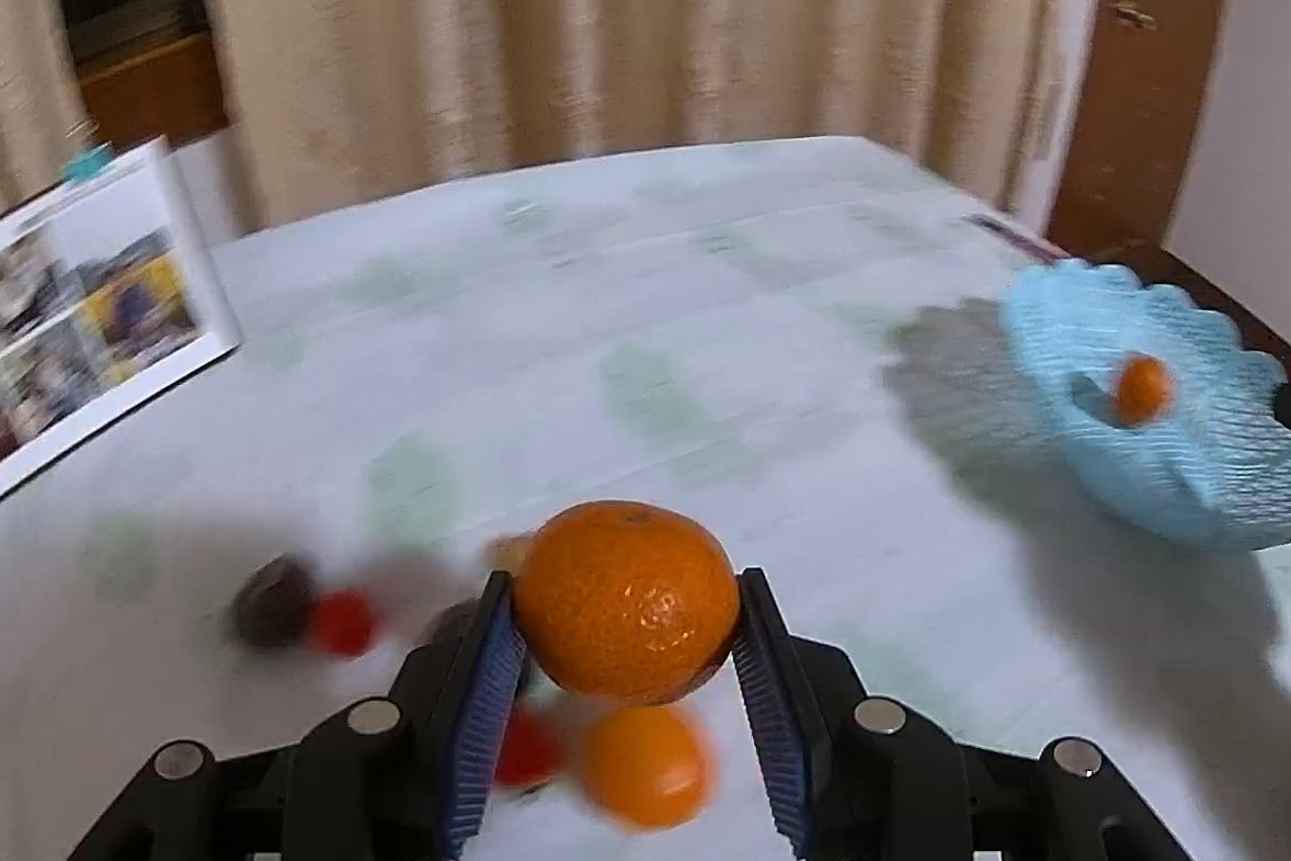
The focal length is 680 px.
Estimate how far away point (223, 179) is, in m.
0.620
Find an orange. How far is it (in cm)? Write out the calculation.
Location: (624, 595)
Opposite edges: (517, 577), (735, 626)
Apparent size = sqrt((735 - 517)^2 + (626 - 577)^2) = 223 px
Actual size ≈ 3.6 cm
Depth = focal length * actual size / apparent size = 680 * 3.6 / 223 = 11.0 cm
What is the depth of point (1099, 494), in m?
0.241
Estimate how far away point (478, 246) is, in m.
0.436
